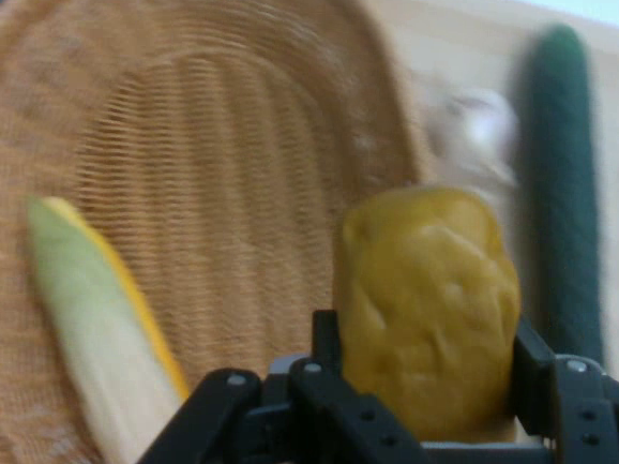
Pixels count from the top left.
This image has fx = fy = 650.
Find a yellow pepper and give the pixel.
(429, 300)

distance camera the surface at (302, 8)
I need it in m.
0.398

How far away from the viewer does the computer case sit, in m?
no computer case visible

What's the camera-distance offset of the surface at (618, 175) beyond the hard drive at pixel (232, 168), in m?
not found

